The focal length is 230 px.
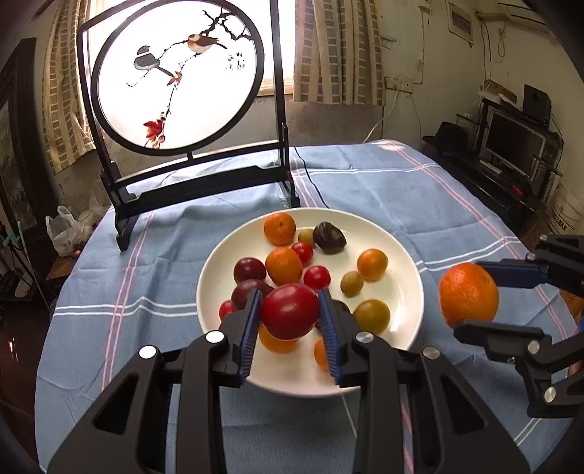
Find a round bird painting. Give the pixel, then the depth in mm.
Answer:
(179,73), 251 mm

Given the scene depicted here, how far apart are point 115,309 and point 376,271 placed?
354mm

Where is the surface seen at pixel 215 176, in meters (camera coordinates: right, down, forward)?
(-0.136, -0.118, 0.389)

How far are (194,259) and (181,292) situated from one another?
0.06 m

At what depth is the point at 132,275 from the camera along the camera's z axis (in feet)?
0.93

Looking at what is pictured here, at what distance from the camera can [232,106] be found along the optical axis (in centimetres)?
32.1

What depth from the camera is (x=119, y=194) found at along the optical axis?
34.0 centimetres

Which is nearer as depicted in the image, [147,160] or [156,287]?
[156,287]

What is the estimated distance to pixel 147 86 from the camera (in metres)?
0.24

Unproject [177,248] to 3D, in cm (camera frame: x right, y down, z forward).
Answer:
(-17.7, 1.3, 32.5)

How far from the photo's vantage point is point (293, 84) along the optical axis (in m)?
0.75

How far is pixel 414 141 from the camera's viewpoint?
1.09 meters

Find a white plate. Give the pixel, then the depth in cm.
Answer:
(401,292), 23.8 cm

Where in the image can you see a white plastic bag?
(65, 230)

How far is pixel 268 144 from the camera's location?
37.3 cm

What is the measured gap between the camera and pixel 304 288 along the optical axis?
0.12 metres

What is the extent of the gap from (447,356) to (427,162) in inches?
21.05

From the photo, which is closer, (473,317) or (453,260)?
(473,317)

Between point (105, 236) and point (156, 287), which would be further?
point (105, 236)

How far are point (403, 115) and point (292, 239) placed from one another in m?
1.16

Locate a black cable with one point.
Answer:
[314, 185]

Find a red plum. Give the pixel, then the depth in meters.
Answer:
[290, 315], 0.104 meters
